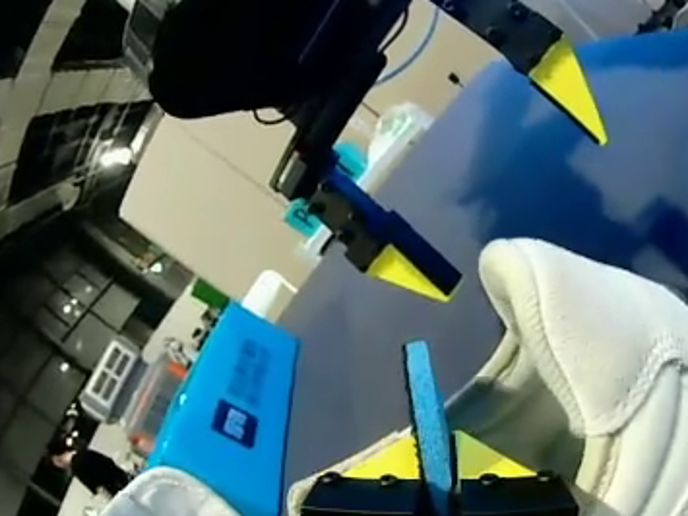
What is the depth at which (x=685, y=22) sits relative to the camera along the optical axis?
1354mm

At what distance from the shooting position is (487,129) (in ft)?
1.75

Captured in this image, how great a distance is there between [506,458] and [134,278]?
25.638 ft

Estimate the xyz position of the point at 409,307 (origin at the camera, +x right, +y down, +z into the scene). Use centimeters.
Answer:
(6.5, 4.9, 40.4)

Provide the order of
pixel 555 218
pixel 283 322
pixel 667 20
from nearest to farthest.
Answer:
pixel 555 218, pixel 283 322, pixel 667 20

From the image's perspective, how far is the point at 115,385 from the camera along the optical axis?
8.775 ft

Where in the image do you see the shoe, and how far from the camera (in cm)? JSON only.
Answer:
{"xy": [638, 383], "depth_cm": 6.2}

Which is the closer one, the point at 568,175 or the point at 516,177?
the point at 568,175

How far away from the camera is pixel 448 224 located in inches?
17.58

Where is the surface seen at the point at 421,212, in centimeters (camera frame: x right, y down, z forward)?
(10.6, -6.3, 55.5)

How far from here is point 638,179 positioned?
21.3 centimetres

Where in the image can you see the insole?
(429, 383)

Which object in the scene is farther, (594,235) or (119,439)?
(119,439)

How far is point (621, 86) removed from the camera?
0.29m

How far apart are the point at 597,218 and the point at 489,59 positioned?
1.91m

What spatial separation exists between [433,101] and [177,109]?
203.9 cm

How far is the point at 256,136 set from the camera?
2.29 metres

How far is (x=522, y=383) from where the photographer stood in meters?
0.10

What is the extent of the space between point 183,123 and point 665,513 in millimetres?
2607
